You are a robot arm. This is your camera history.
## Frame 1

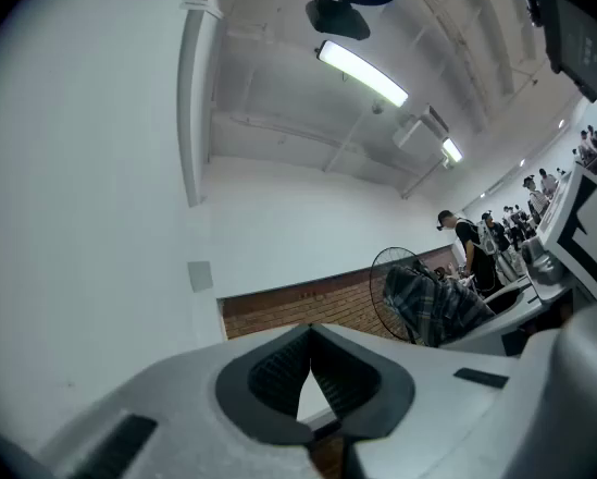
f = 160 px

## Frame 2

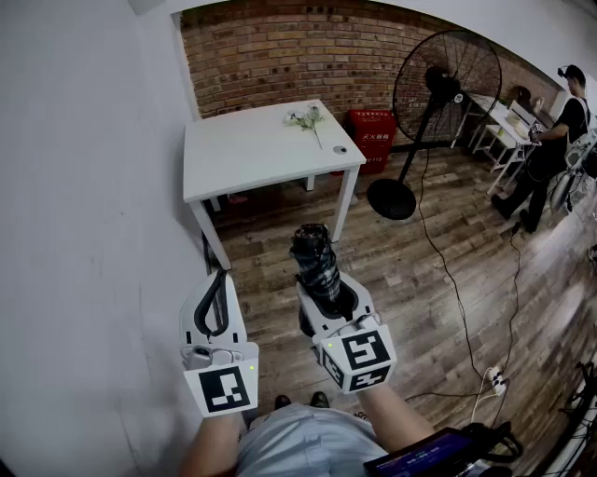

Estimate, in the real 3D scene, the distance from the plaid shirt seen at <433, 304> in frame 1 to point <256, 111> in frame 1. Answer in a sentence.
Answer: I'd say 2.30 m.
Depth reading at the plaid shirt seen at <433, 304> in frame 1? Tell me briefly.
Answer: Approximately 0.12 m.
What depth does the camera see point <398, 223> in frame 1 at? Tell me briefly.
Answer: About 2.66 m.
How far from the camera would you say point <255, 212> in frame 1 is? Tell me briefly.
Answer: Around 1.69 m.
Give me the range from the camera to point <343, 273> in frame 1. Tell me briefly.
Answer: About 1.68 m.
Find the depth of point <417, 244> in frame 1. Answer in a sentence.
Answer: It's about 2.57 m away.
